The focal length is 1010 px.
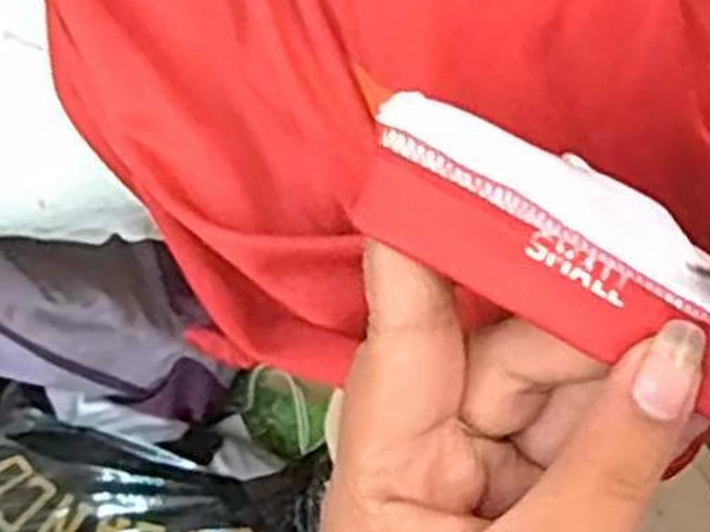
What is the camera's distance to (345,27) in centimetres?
28.0

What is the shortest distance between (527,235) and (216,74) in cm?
14.0

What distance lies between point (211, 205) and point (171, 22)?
0.178ft

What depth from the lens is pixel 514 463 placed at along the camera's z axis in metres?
0.227

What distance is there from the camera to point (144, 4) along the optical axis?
0.309 meters

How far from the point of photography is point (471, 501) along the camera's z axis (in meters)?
0.219

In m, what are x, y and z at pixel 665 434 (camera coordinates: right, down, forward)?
(0.062, 0.034, 0.195)

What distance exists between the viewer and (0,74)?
366mm

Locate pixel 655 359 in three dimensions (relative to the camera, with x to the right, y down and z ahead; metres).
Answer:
(0.060, 0.019, 0.196)

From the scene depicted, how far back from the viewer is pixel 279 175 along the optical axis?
31.2 cm

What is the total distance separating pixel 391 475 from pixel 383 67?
0.114 meters

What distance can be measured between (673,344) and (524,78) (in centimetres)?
9.7

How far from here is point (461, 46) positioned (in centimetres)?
26.2

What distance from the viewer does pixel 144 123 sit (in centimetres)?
30.3

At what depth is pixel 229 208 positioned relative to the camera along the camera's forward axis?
0.302 metres

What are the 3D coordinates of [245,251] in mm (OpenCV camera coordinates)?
(-27, -4, 292)
